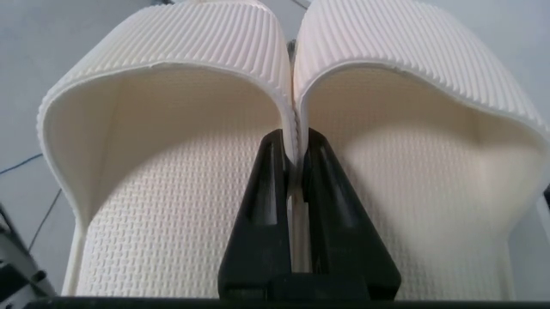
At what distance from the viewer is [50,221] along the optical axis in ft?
3.773

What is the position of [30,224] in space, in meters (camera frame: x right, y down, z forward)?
(-0.976, 0.292, 1.123)

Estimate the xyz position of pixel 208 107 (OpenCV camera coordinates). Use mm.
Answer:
(-47, -33, 205)

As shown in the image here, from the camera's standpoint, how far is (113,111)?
189mm

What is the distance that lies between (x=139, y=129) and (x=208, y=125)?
48 mm

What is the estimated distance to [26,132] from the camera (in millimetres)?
1240

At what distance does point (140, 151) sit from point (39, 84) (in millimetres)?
1581

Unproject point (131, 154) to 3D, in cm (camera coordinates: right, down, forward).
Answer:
(-9.9, 0.1, 19.7)

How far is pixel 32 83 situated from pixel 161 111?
161.0cm

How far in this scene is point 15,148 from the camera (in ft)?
3.973

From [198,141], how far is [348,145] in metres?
0.110

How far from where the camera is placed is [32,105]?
1.298 m

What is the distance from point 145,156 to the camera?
20.0 cm

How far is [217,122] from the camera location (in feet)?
0.689

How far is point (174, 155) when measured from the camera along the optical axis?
204 mm

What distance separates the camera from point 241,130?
0.688 feet
